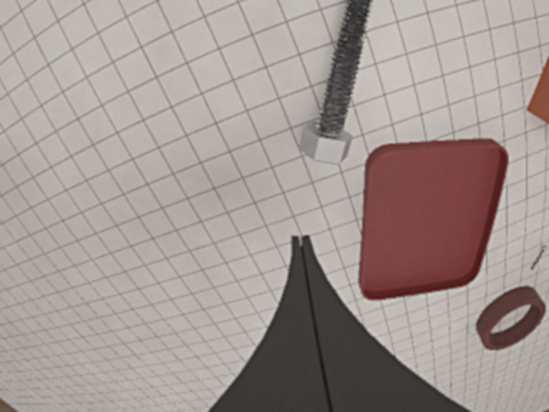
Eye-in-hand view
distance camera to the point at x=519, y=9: 9 inches
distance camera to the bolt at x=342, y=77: 9 inches
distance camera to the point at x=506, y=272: 14 inches
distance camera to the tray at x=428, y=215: 12 inches
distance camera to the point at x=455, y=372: 18 inches
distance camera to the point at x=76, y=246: 13 inches
